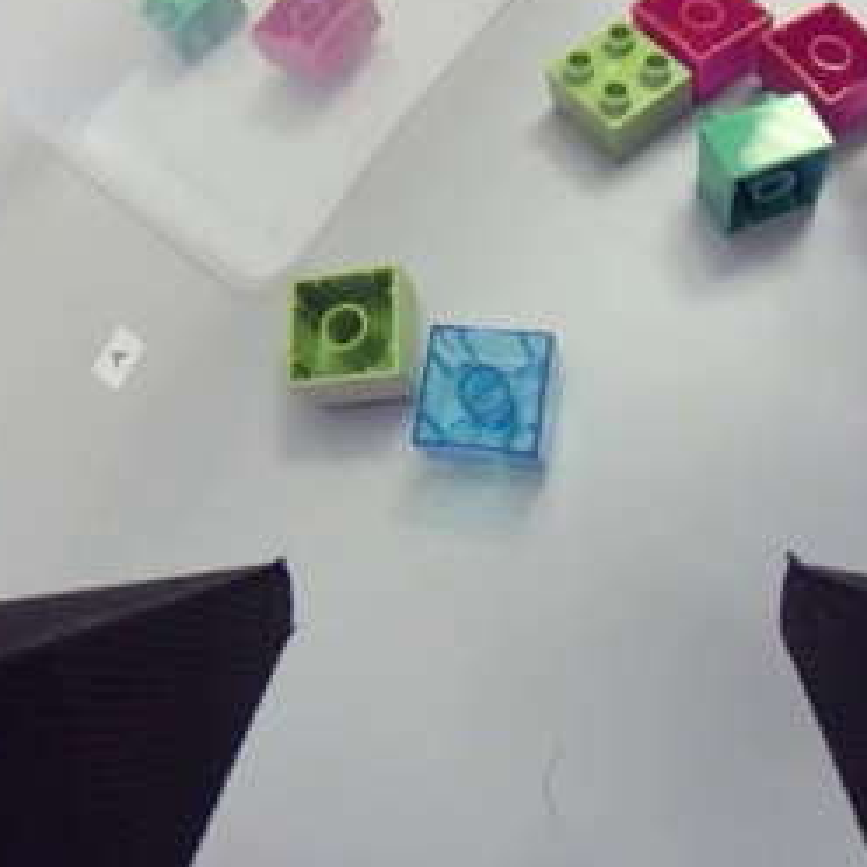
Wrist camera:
Query: Tell me the width of the blue brick seen at [487, 393] in the real world. Round it. Reply in plain English.
Result: Maybe 3 cm.
Query: distance camera the lime brick seen at [351, 333]
Round it. Reply in plain English.
Result: Roughly 22 cm.
